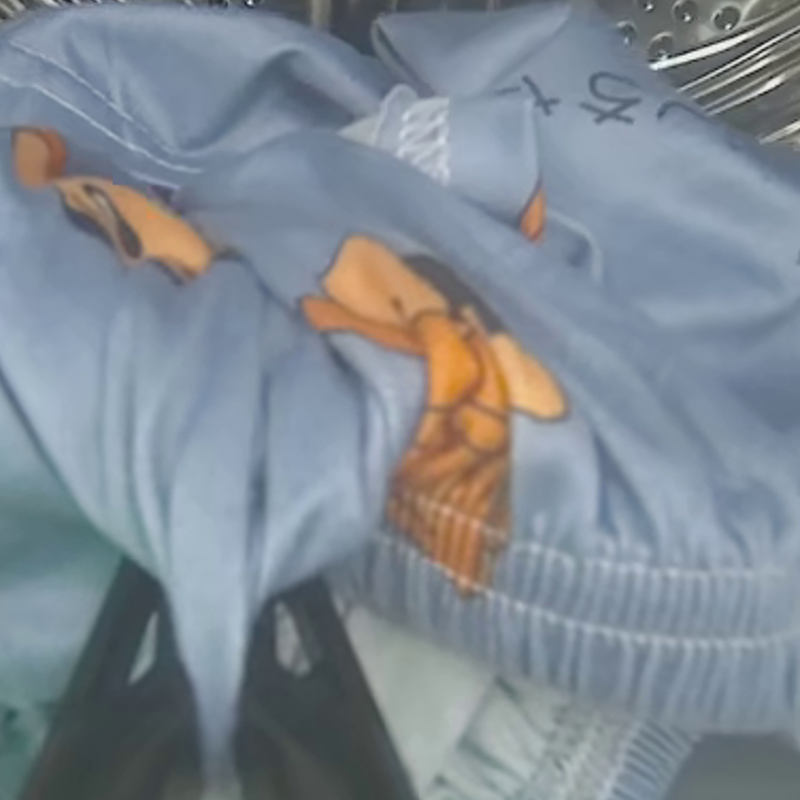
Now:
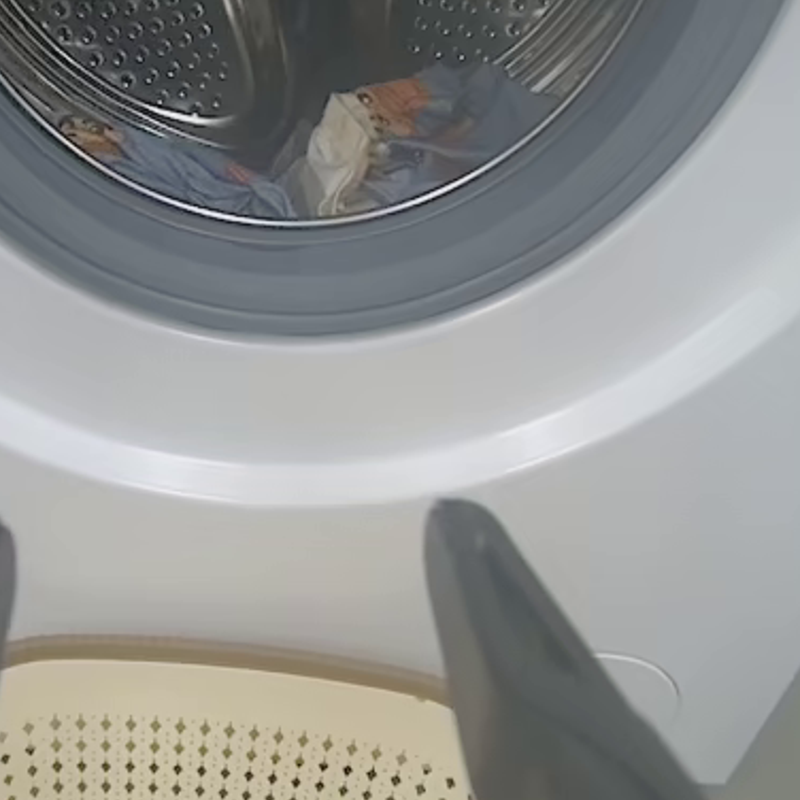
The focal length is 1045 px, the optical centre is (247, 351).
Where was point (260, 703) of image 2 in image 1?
out of view
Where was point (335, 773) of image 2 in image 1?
out of view
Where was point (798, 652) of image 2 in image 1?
out of view
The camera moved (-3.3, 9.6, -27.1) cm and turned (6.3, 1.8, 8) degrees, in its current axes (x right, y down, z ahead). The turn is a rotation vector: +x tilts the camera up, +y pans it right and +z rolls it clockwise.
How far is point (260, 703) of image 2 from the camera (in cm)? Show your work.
Match in image 1: out of view, so can't triangulate
Depth by eye ≈ 47.0 cm
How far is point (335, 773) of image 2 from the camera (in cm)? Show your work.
Match in image 1: out of view, so can't triangulate
Depth by eye ≈ 48.2 cm
